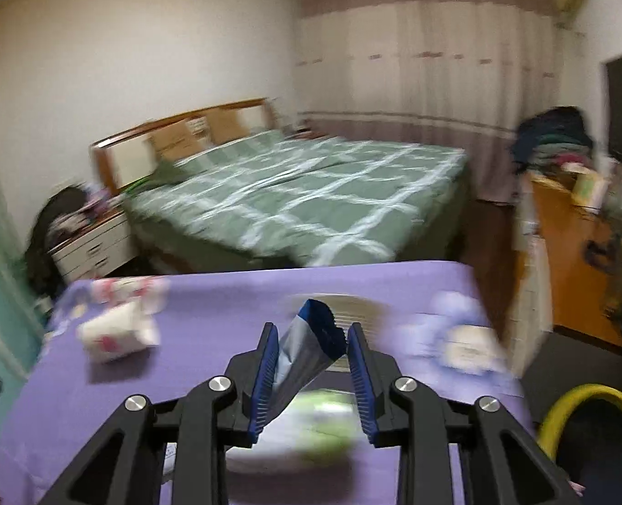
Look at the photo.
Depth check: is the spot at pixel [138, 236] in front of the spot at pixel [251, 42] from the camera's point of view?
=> Yes
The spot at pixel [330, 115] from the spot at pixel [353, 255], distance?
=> ~9.4 feet
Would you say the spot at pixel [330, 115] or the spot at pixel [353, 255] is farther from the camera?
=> The spot at pixel [330, 115] is the farther one.
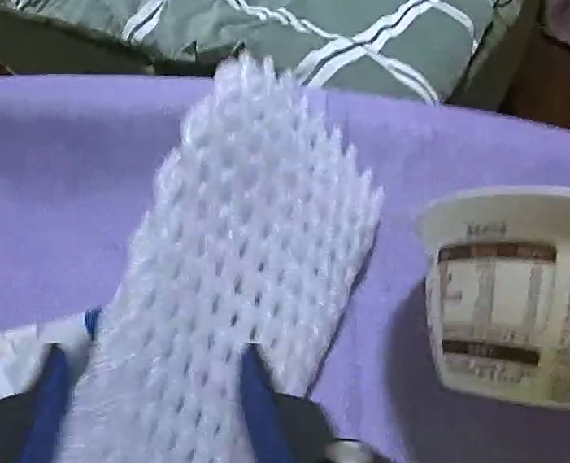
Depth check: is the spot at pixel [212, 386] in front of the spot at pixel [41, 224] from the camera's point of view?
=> Yes
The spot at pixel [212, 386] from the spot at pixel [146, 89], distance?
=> ~0.5 feet
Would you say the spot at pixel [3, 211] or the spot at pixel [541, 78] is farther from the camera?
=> The spot at pixel [541, 78] is the farther one.
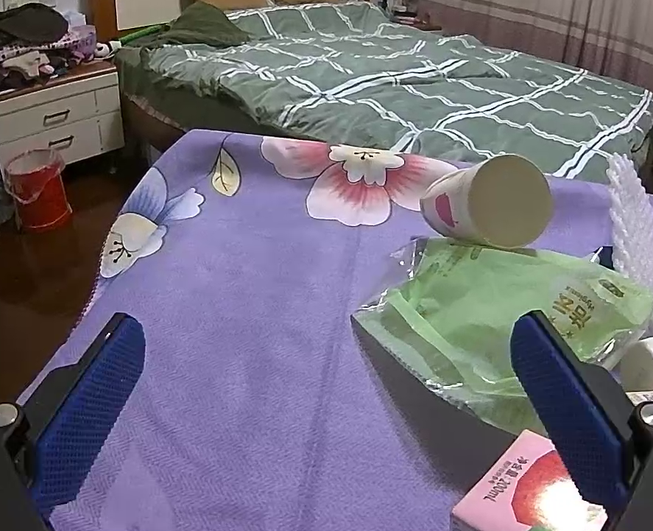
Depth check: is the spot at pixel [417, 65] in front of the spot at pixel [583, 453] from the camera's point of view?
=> No
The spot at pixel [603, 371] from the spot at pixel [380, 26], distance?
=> ~8.3 feet
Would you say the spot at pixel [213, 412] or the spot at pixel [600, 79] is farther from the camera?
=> The spot at pixel [600, 79] is the farther one.
